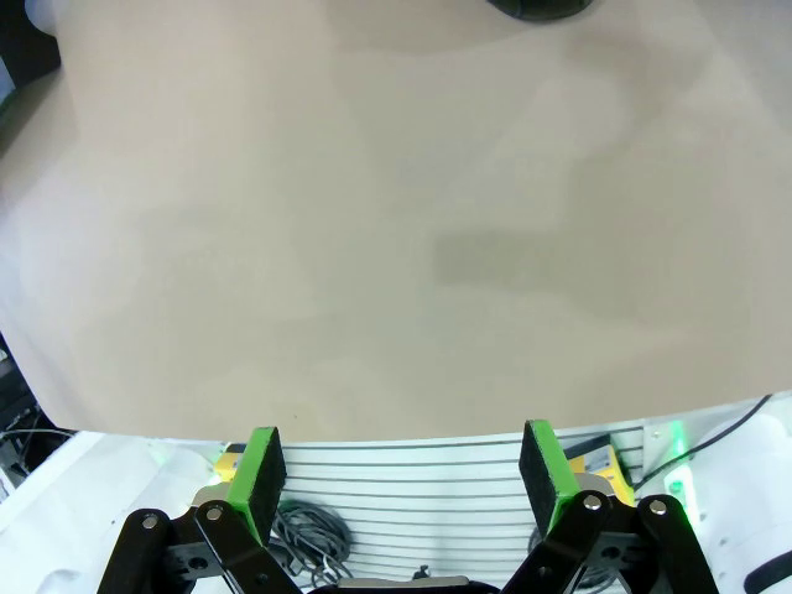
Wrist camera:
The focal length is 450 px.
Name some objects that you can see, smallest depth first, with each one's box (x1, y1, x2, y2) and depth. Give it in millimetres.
1. yellow black device: [564, 434, 635, 506], 421 mm
2. coiled gray cable: [272, 501, 353, 588], 665 mm

